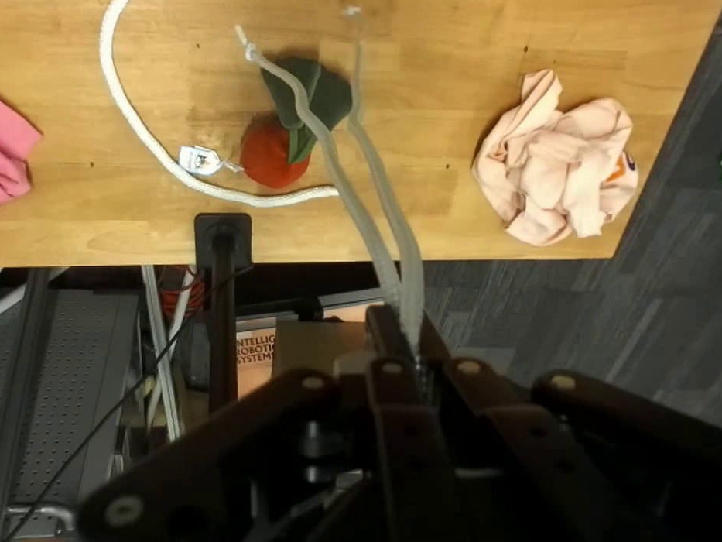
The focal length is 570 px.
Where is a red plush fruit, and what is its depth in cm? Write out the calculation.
Pixel: (267, 138)
Endpoints: (248, 131), (292, 182)
Size in pixels = √((292 - 248)² + (182 - 131)²) = 67 px
Real size ≈ 7.8 cm
Distance from the camera = focal length × real size / size in pixels = 570 × 7.8 / 67 = 66.4 cm
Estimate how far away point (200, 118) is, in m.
0.68
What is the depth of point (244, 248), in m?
0.78
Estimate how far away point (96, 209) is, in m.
0.74
